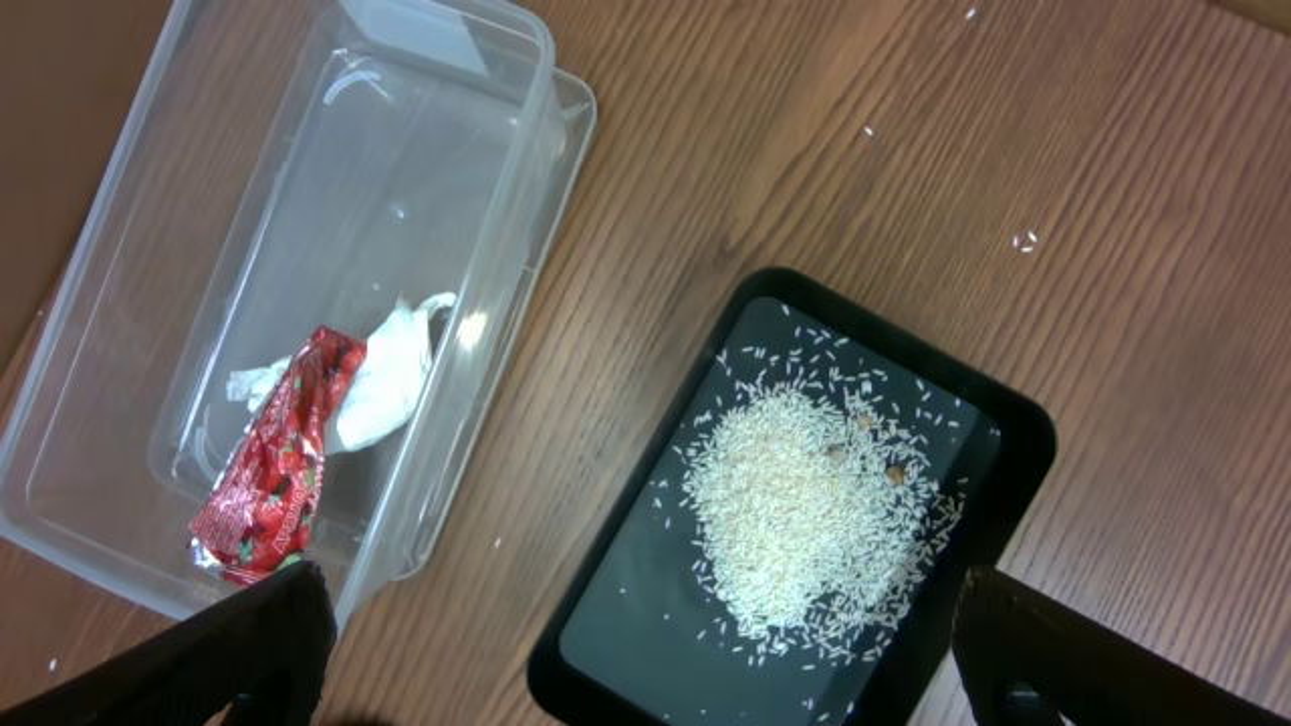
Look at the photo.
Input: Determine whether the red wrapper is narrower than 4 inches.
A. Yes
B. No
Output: A. Yes
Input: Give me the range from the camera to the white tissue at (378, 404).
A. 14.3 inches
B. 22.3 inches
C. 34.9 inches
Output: A. 14.3 inches
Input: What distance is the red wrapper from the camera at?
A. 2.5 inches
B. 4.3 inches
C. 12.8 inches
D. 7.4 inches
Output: C. 12.8 inches
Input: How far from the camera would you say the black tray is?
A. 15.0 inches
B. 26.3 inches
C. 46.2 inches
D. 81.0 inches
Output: A. 15.0 inches
